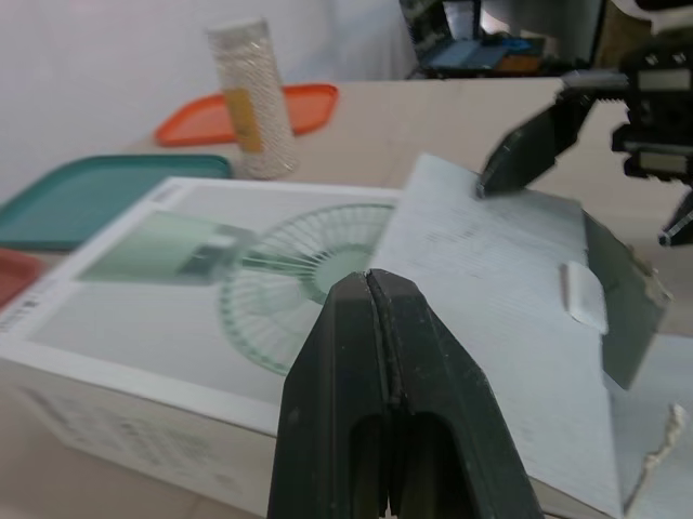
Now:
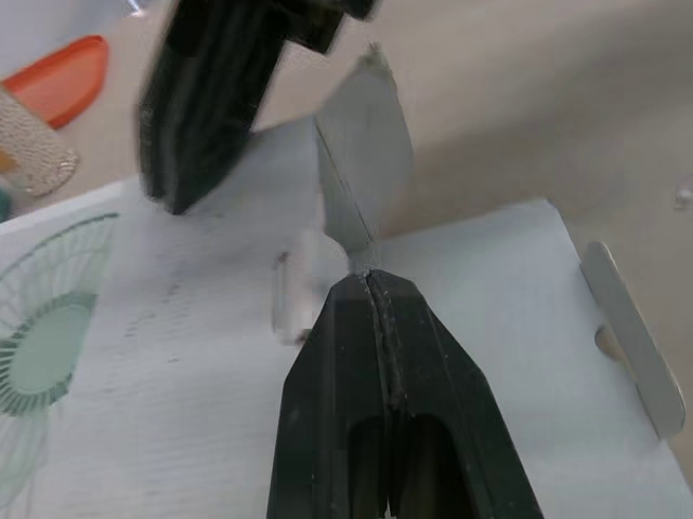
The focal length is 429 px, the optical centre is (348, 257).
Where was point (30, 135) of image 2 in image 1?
[280, 133]
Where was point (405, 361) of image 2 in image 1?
on the gripper
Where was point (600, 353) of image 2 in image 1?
out of view
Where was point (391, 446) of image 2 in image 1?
on the gripper
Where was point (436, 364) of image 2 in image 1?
on the gripper
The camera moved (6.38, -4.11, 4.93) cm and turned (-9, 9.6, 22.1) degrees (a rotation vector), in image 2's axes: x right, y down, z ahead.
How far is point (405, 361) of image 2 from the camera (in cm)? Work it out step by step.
Same point in image 1: it moves with the camera, so can't triangulate
Estimated depth ≈ 6.3 cm
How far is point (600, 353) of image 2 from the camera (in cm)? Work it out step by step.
Same point in image 1: out of view, so can't triangulate
Estimated depth ≈ 16.4 cm
